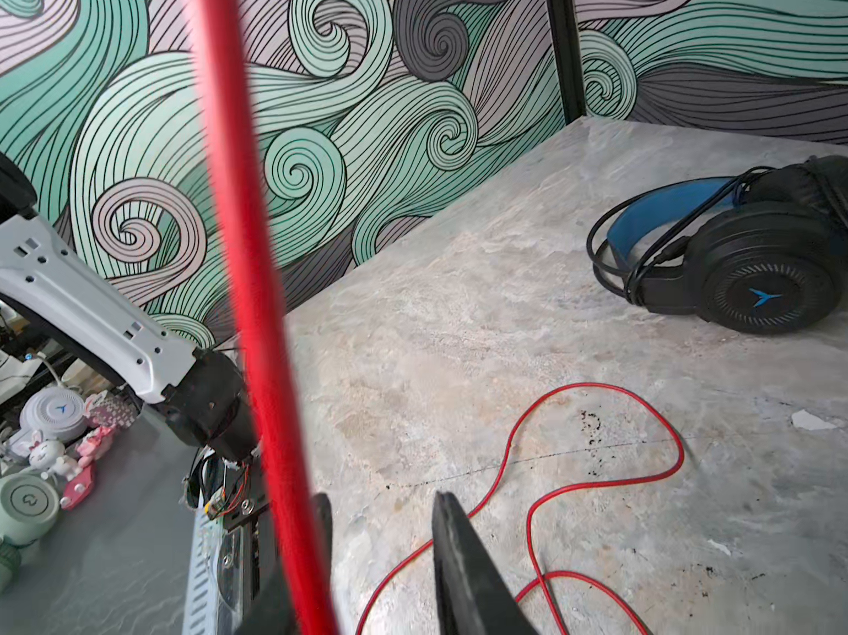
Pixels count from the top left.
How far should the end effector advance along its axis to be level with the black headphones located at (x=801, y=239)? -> 19cm
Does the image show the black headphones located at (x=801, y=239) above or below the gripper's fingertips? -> above
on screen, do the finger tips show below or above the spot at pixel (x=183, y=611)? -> above
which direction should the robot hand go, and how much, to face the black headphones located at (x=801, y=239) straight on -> right 30cm, then up 0cm
